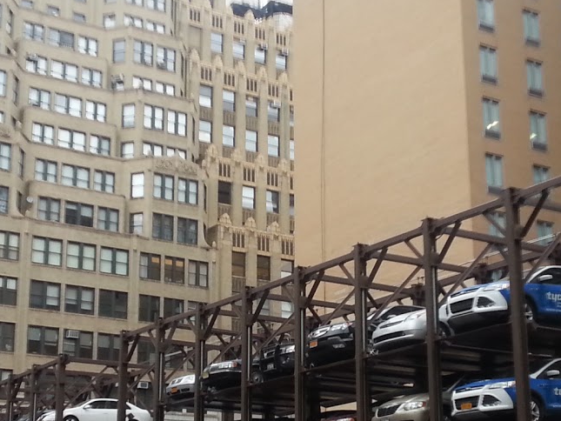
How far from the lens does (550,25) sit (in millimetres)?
62768

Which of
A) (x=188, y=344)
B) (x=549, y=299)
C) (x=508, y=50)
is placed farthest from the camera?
(x=508, y=50)

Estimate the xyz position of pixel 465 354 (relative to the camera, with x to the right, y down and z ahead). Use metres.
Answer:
(4.31, 3.35, 27.48)

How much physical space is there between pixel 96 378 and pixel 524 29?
1215 inches

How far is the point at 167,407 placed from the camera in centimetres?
3510

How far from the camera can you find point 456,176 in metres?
57.5

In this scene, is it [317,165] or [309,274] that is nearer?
[309,274]

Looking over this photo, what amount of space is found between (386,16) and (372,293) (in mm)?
15373

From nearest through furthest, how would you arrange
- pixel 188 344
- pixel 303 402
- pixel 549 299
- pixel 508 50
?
1. pixel 549 299
2. pixel 303 402
3. pixel 188 344
4. pixel 508 50

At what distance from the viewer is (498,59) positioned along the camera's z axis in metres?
59.9

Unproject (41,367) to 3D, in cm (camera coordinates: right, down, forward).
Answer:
(-861, 566, 4253)

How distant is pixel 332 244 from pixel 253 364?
34129mm

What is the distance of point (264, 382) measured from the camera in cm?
3079

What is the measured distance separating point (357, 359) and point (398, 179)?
115 ft

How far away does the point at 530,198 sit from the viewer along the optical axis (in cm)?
2411

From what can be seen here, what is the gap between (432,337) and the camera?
985 inches

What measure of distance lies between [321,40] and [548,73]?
14.3 metres

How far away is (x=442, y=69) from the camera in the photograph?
2358 inches

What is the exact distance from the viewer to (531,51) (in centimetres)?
6150

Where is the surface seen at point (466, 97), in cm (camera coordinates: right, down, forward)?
(909, -549, 5811)

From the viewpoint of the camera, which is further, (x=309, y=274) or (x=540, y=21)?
(x=540, y=21)

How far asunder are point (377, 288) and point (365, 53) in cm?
3853
